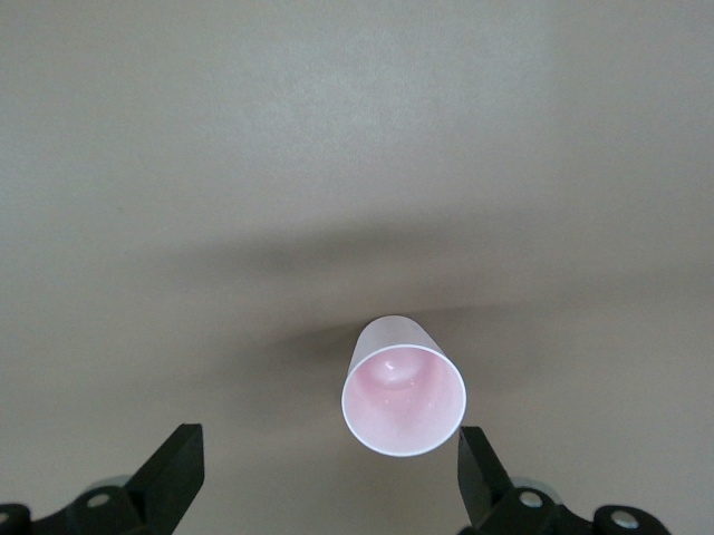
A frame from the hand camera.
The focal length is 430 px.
viewer distance to pixel (x=428, y=261): 32 cm
extra camera distance pixel (x=67, y=399) compared to pixel (x=131, y=27): 6 cm
pixel (x=331, y=326) camera range: 33 cm
viewer distance to pixel (x=177, y=122): 29 cm
distance from camera to pixel (x=148, y=273): 32 cm
pixel (x=521, y=77) depth value: 30 cm
